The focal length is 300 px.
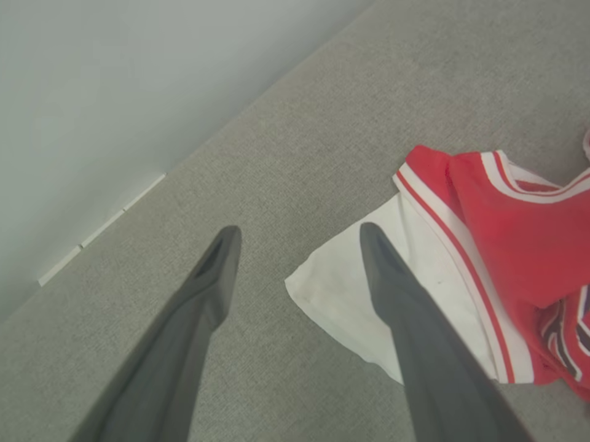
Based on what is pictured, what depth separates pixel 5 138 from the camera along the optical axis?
1.026 feet

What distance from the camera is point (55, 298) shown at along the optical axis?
27.6 centimetres

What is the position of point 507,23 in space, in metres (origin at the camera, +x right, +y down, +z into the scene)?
(0.207, -0.195, 0.267)

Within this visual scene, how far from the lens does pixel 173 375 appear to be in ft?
0.207

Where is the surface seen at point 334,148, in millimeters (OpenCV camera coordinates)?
(34, -63, 258)

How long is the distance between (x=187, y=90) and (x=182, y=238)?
0.247 metres

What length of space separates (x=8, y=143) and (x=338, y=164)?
344 millimetres

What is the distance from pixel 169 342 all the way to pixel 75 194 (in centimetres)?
44.4

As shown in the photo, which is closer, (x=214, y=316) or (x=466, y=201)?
(x=214, y=316)

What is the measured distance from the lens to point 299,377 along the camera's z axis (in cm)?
20.6

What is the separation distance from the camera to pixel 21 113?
1.000 feet

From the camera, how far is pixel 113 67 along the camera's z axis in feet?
1.081

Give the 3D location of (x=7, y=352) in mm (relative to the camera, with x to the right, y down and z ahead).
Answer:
(-251, 115, 268)

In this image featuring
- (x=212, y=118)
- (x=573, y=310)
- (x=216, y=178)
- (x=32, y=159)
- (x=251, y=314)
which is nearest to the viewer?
(x=573, y=310)

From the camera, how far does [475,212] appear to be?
0.170 meters

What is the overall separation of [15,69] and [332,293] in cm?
34.8

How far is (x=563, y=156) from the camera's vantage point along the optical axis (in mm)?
216

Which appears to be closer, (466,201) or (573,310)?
(573,310)

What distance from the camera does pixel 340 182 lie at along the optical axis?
0.245 m

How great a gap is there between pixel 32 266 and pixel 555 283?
1.992 ft

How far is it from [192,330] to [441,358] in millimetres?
55

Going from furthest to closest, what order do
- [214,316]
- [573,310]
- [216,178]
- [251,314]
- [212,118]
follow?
[212,118] → [216,178] → [251,314] → [573,310] → [214,316]

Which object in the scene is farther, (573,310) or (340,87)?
(340,87)
